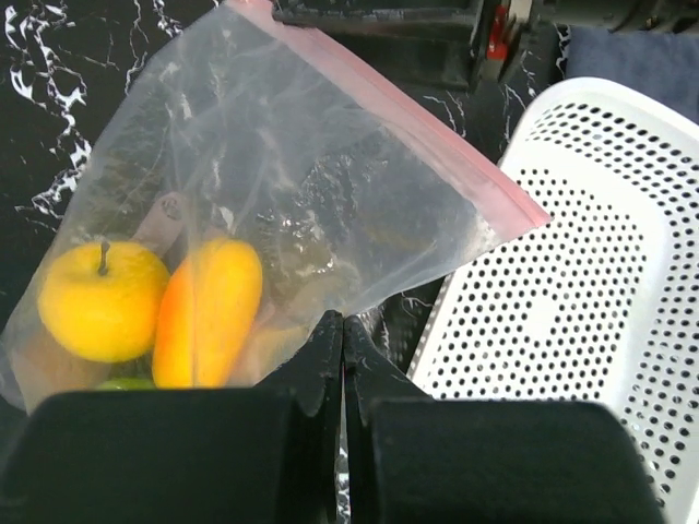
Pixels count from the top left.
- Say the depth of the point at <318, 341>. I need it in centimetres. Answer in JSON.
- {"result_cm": 11.2}
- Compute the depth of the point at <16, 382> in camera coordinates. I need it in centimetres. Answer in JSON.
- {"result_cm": 31.7}
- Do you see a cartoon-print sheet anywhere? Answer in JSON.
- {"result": false}
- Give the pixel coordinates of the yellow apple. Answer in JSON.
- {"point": [102, 299]}
